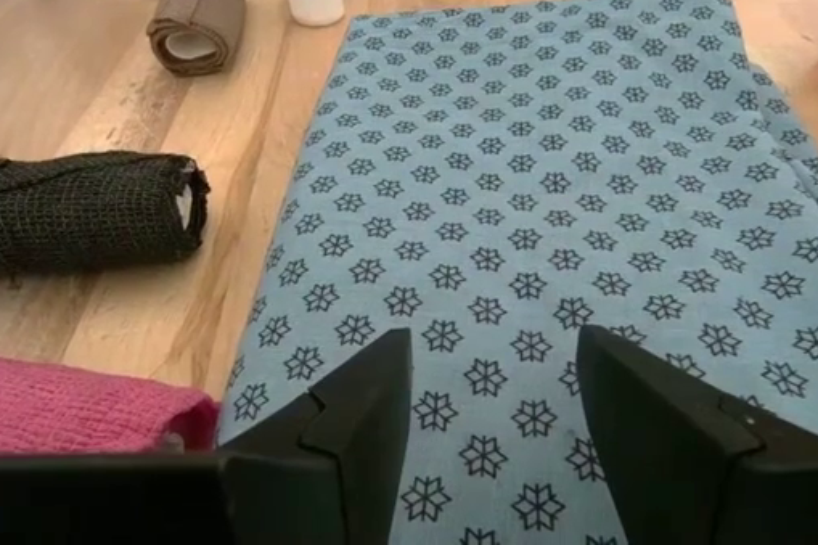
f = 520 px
> Which side of the frame, right or left, would you cut away to lose the white bottle @ x=317, y=8 while keeping the roll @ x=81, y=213?
right
> If the roll were pushed straight toward the white bottle @ x=317, y=8, which way would it move from the camera's view, left or right?
right
> Which would a tape measure from the camera show a bigger reading for, the roll or the white bottle @ x=317, y=8?
the white bottle
> Imagine arms parked at each side of the frame. Which arm, left or right, would need to stretch less to reach the large blue patterned cloth @ x=563, y=177?
right
> Advising a photographer using on-camera flash on two matching objects: which risks being overexposed, the roll or the white bottle @ x=317, y=8?
the roll
